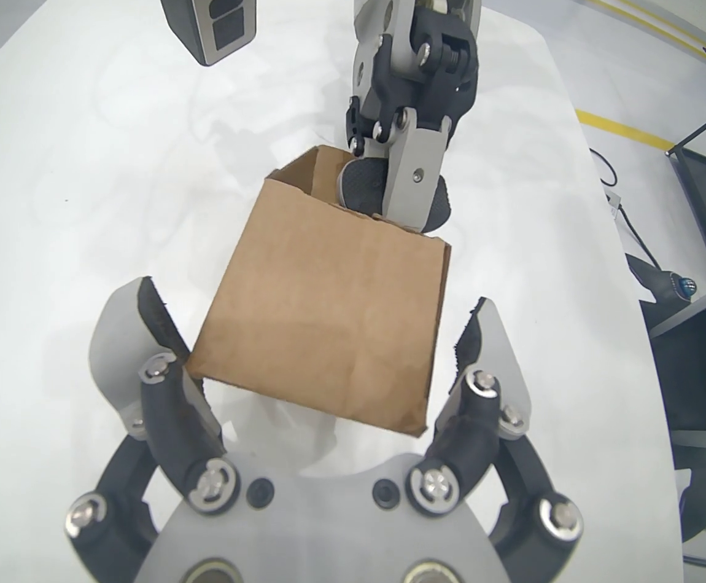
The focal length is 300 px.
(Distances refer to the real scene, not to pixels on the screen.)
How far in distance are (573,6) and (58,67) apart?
124.72 inches

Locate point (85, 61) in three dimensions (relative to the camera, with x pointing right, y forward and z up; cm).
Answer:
(-22.4, 20.6, 19.4)

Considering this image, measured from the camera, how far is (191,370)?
0.288 ft

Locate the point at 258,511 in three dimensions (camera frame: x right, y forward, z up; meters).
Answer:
(-0.018, 0.053, -0.042)

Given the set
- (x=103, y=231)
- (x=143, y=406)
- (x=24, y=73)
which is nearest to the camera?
(x=143, y=406)

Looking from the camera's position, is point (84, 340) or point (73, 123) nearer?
point (84, 340)

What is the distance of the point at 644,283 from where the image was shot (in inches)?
24.38

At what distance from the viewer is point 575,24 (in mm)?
1848

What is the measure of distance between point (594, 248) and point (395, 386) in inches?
11.18

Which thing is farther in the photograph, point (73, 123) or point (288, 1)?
point (288, 1)

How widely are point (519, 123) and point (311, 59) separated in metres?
0.23

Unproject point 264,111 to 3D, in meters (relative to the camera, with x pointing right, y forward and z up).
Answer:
(-0.073, 0.235, 0.151)

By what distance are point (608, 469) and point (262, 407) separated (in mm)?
239

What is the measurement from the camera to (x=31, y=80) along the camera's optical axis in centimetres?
18.8

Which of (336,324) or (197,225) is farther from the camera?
(197,225)

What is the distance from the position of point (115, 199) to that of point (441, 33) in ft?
0.68

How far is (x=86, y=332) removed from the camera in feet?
0.48

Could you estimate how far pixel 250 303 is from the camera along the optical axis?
0.10 m

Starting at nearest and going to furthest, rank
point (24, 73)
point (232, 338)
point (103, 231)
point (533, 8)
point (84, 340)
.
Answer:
point (232, 338) < point (84, 340) < point (103, 231) < point (24, 73) < point (533, 8)

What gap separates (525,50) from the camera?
38.8 centimetres

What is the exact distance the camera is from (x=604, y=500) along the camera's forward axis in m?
0.19

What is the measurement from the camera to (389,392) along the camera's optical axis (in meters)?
0.10

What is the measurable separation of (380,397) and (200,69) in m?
0.30
